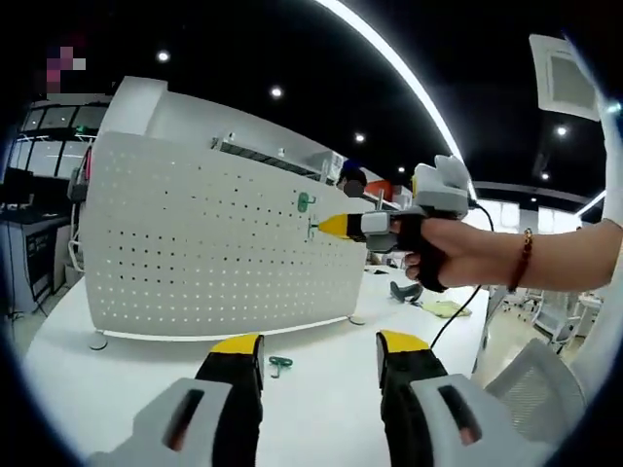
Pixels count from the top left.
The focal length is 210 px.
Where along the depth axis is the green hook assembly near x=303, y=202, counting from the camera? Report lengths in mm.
453 millimeters
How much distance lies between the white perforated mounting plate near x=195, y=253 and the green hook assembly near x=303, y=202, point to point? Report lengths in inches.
9.9 inches
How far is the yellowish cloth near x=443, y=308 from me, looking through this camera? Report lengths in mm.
762 millimeters
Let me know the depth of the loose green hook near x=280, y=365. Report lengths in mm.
326 millimeters
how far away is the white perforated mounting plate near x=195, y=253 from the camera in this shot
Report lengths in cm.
32.1 centimeters
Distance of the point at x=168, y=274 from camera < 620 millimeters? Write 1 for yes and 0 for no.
1
